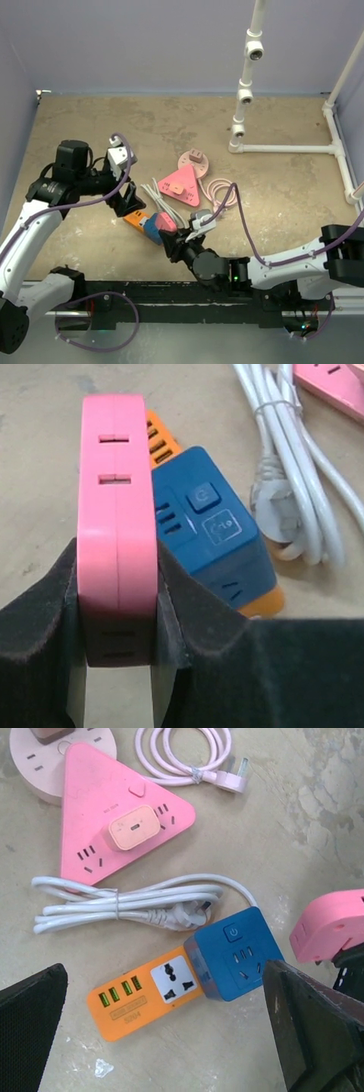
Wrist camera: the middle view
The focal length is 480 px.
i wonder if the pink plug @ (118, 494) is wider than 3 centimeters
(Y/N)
N

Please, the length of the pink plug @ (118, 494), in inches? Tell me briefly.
The span of the pink plug @ (118, 494) along its longest direction is 2.7 inches.

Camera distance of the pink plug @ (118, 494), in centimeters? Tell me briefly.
The pink plug @ (118, 494) lies at roughly 10.5 centimeters from the camera.

